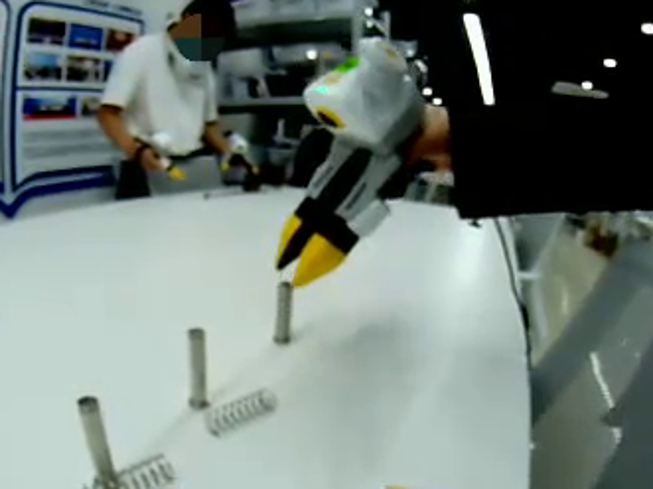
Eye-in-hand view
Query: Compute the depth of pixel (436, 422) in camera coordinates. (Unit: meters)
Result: 0.279m
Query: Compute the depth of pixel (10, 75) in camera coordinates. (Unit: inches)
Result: 64.4in
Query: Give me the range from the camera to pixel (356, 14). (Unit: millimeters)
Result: 2192mm
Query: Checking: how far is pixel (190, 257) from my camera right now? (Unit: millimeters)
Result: 649mm
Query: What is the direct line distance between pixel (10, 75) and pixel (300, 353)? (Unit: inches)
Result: 91.0in
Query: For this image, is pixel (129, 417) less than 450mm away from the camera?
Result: Yes
